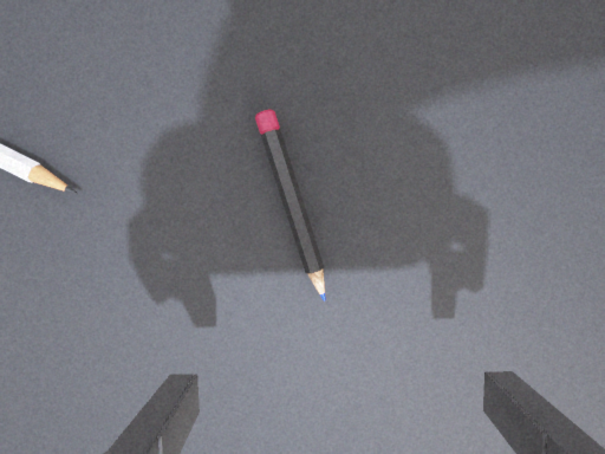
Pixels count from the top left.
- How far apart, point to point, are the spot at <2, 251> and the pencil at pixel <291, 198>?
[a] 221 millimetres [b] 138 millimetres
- b
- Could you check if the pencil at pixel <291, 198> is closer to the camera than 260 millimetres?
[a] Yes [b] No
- a
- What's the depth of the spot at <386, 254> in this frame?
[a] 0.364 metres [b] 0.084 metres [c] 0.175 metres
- c
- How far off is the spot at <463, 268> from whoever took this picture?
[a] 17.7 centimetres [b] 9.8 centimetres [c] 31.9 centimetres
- a
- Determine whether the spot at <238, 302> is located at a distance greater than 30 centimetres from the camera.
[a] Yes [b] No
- b
